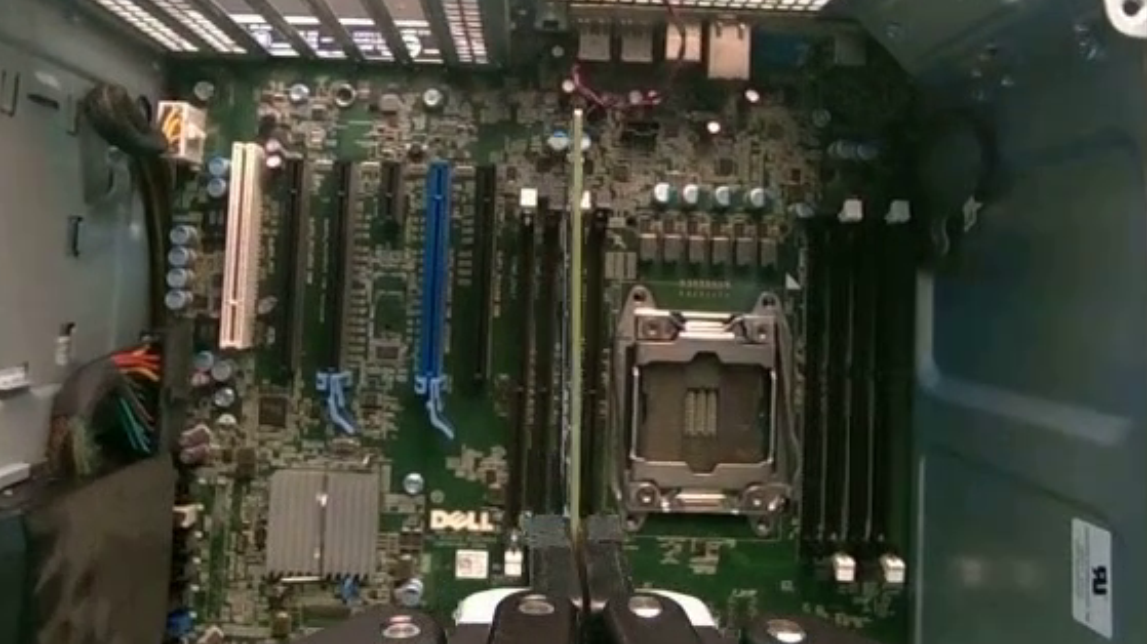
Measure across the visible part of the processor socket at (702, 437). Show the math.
Actual span ≈ 8.5 cm
Endpoints: (702, 312), (702, 513)
Span in pixels = 513 - 312 = 201 px
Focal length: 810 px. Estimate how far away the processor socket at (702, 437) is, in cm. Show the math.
Depth = focal length * actual span / span in pixels = 810 * 8.5 / 201 = 34.3 cm
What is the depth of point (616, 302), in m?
0.35
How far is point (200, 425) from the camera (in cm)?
34.4
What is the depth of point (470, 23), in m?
0.29
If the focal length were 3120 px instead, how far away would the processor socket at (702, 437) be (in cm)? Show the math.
Depth = focal length * actual span / span in pixels = 3120 * 8.5 / 201 = 131.9 cm
